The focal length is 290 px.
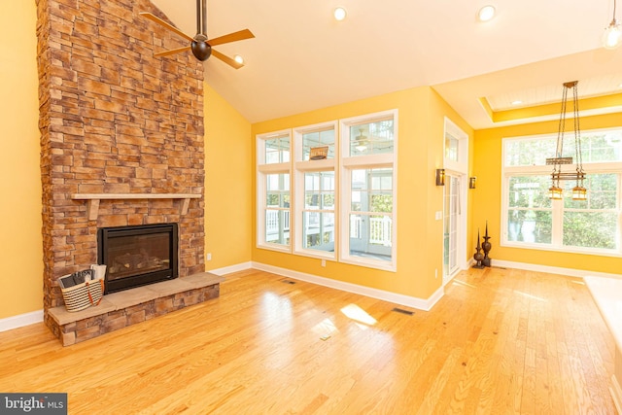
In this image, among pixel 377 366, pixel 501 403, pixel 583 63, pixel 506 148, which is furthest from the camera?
pixel 506 148

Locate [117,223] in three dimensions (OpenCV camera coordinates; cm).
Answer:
(-239, 19, 361)

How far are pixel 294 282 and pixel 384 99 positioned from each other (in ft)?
10.5

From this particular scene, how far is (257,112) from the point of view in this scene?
543cm

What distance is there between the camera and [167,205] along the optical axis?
13.5 feet

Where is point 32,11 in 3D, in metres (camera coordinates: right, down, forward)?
(-3.17, -2.23, 3.34)

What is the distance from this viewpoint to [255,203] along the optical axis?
586 cm

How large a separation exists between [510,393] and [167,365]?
2799 mm

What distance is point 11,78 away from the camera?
10.5 feet

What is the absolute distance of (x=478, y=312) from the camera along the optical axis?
3762mm

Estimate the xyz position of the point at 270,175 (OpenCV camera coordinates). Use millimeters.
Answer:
(-807, -641, 5863)

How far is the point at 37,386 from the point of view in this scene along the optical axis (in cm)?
228

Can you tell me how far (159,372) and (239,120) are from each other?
4413 mm

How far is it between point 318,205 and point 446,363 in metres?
3.07

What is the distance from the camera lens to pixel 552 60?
300cm

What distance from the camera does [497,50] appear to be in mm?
3049

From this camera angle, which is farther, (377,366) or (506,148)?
(506,148)

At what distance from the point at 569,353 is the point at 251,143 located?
545 centimetres

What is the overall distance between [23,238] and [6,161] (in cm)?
86

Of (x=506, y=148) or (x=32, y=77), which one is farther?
(x=506, y=148)

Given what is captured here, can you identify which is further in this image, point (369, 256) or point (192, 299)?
point (369, 256)

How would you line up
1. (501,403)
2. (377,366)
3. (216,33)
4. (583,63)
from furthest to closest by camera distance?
(216,33) → (583,63) → (377,366) → (501,403)

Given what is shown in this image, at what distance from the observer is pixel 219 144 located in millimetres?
5266
